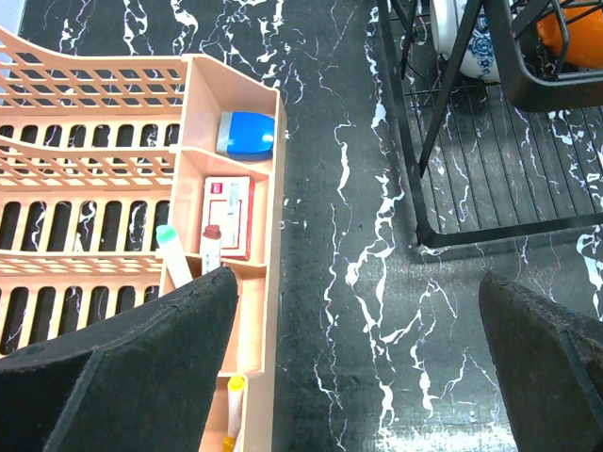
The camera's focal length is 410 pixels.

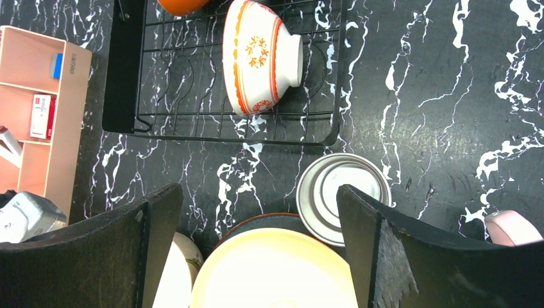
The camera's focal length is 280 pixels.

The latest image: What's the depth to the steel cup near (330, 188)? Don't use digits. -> Twenty-five centimetres
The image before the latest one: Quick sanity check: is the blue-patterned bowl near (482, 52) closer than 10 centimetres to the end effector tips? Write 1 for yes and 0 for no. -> 0
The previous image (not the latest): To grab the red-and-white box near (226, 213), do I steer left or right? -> Left
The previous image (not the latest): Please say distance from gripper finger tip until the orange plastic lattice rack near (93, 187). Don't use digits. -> Thirty-four centimetres
